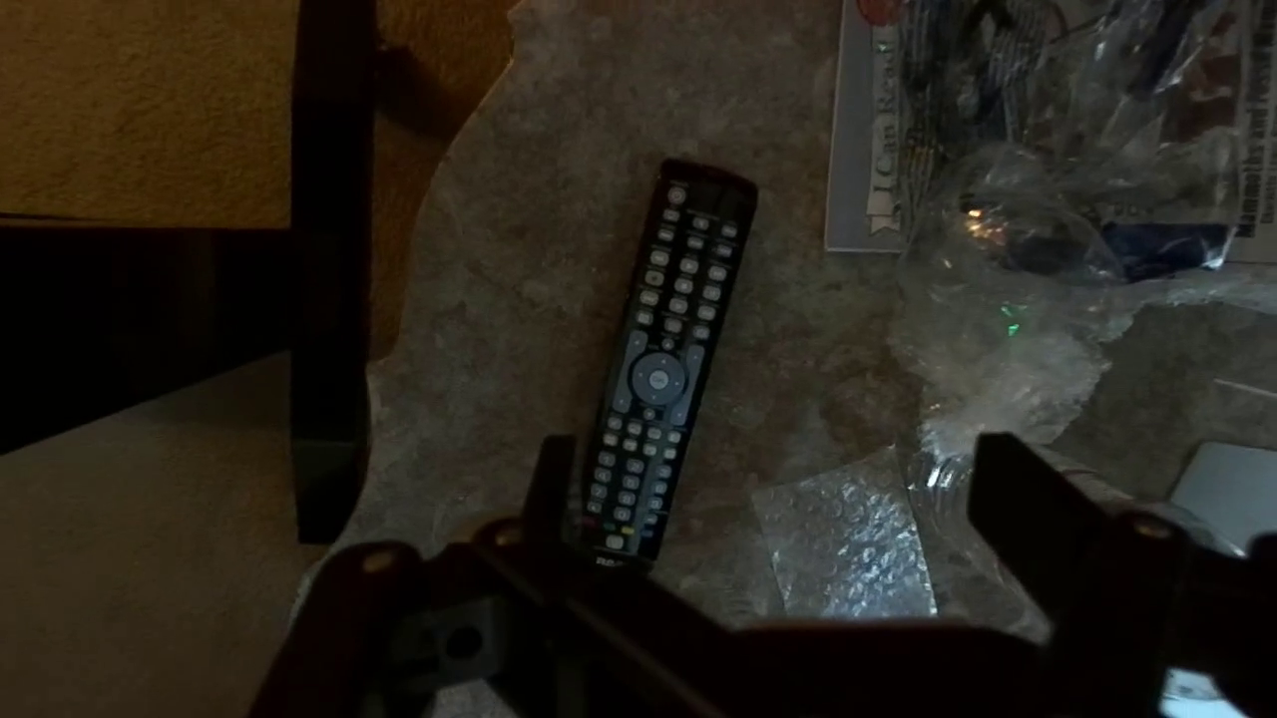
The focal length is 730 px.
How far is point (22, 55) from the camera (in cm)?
85.0
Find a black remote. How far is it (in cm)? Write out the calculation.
Location: (702, 197)
Edge pixels: (615, 354), (706, 379)
Size in pixels = sqrt((706 - 615)^2 + (379 - 354)^2) = 94 px
Physical size ≈ 4.6 cm
Depth = focal length * physical size / size in pixels = 730 * 4.6 / 94 = 35.7 cm
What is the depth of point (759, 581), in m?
0.41
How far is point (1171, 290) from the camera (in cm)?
34.4
